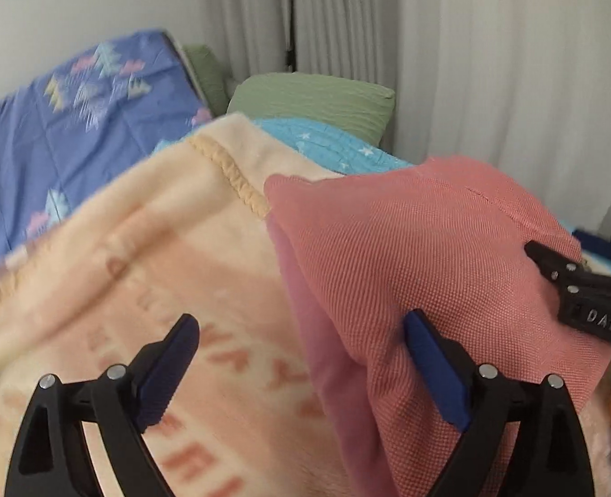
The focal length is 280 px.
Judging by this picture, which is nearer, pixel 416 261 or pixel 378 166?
pixel 416 261

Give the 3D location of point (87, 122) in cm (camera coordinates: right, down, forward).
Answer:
(-65.3, -37.1, 55.5)

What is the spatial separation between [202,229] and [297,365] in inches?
10.11

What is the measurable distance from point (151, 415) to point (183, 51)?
1.068 metres

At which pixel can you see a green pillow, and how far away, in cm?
(321, 100), 58.9 cm

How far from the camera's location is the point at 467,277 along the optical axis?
0.388 ft

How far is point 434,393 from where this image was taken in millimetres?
77

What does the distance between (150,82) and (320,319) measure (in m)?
0.919

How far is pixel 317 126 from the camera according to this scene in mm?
542

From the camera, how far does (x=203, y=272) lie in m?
0.290

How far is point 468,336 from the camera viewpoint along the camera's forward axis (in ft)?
0.328

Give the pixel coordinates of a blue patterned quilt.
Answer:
(30, 144)

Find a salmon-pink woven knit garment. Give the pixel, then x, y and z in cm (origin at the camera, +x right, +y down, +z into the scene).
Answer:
[424,261], at (6.0, 0.7, 12.7)

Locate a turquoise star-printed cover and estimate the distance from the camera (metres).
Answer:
[325, 144], 0.501 metres

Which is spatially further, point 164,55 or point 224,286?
point 164,55

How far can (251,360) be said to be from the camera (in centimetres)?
16.2

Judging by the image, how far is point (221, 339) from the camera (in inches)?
7.29

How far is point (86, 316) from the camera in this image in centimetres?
24.6

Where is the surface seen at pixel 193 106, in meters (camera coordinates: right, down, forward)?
(-0.356, -0.452, 0.730)

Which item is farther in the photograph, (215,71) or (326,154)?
(215,71)

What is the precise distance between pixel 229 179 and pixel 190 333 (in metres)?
0.329
